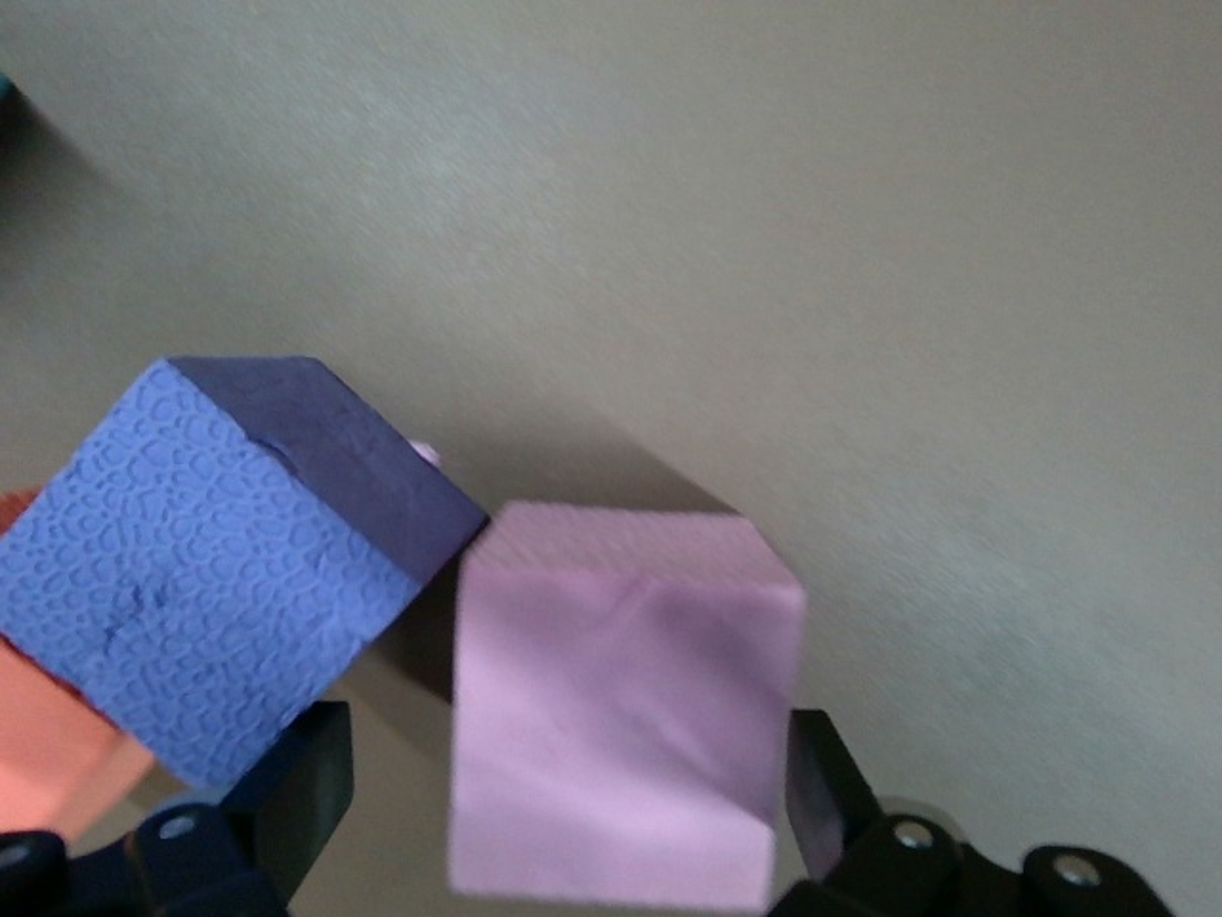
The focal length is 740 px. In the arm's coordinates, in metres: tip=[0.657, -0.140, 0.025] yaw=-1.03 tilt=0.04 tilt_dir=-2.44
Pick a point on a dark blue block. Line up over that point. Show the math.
Dark blue block: at (212, 564)
Going straight down, the gripper lands at: (570, 746)
Offset right in the picture: about -0.059 m
Offset up in the picture: about 0.051 m
Picture right, in the arm's axes = (cos(yaw), sin(yaw)) = (cos(-1.03), sin(-1.03)) = (0.515, -0.857)
Picture up, in the arm's axes = (-sin(yaw), cos(yaw)) = (0.857, 0.515)
Move = offset right * picture right + offset up * picture up = -0.059 * (0.515, -0.857) + 0.051 * (0.857, 0.515) = (0.013, 0.077) m
Goal = tip + move = (0.657, -0.140) + (0.013, 0.077) = (0.670, -0.063) m
Length of the move = sqrt(0.013^2 + 0.077^2) = 0.078 m
Lined up before the move (within 0.02 m)? 0.078 >= 0.02, so no
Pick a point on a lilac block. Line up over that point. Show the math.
Lilac block: at (623, 715)
Going straight down, the gripper lands at: (570, 746)
Offset right in the picture: about 0.012 m
Offset up in the picture: about 0.022 m
Picture right, in the arm's axes = (cos(yaw), sin(yaw)) = (cos(-1.03), sin(-1.03)) = (0.515, -0.857)
Picture up, in the arm's axes = (-sin(yaw), cos(yaw)) = (0.857, 0.515)
Move = offset right * picture right + offset up * picture up = 0.012 * (0.515, -0.857) + 0.022 * (0.857, 0.515) = (0.025, 0.001) m
Goal = tip + move = (0.657, -0.140) + (0.025, 0.001) = (0.682, -0.139) m
Length of the move = sqrt(0.025^2 + 0.001^2) = 0.025 m
Lined up before the move (within 0.02 m)? 0.025 >= 0.02, so no
